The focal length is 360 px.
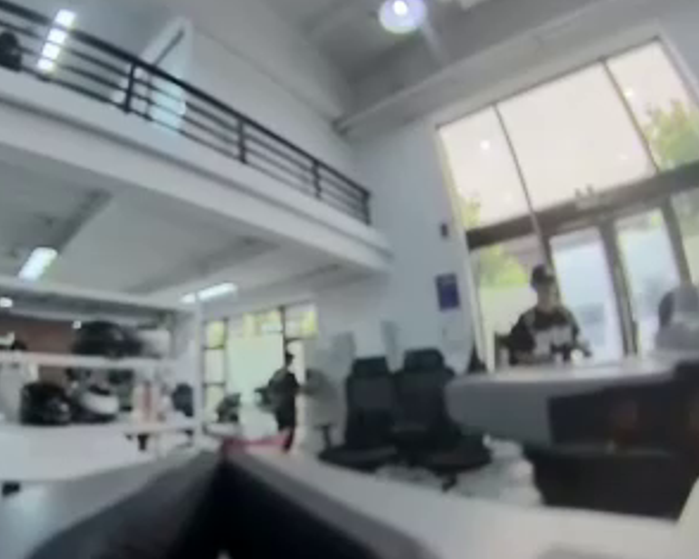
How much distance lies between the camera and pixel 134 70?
2157mm

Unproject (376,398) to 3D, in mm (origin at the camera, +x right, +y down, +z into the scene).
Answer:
(225, 868, 2676)

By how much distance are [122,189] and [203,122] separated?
1.20 metres

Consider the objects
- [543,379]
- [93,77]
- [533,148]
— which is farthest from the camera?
[533,148]

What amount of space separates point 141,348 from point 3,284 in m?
0.91

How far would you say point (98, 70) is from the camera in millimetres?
1950

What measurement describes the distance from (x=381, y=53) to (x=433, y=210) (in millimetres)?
2315

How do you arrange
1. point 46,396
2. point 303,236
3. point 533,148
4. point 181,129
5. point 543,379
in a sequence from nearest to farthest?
point 543,379 < point 46,396 < point 181,129 < point 303,236 < point 533,148

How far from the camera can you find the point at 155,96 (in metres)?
2.40

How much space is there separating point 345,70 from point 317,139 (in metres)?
1.40

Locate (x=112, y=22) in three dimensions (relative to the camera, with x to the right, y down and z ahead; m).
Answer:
(-2.356, -2.934, 2.835)

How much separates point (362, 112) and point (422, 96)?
0.80 m

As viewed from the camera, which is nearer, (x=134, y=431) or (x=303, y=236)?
(x=134, y=431)

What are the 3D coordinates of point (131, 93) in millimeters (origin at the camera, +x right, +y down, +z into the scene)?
(-1493, -1406, 2102)

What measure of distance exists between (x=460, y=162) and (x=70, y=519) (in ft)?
16.85

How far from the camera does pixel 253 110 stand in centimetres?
348.4

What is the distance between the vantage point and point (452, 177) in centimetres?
472.7

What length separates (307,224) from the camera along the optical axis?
3469 millimetres

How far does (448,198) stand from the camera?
4.61 m

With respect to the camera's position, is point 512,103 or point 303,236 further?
point 512,103

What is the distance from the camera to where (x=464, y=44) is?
162.71 inches

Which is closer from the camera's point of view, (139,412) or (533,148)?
(139,412)

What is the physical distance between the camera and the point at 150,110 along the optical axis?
233.9 centimetres
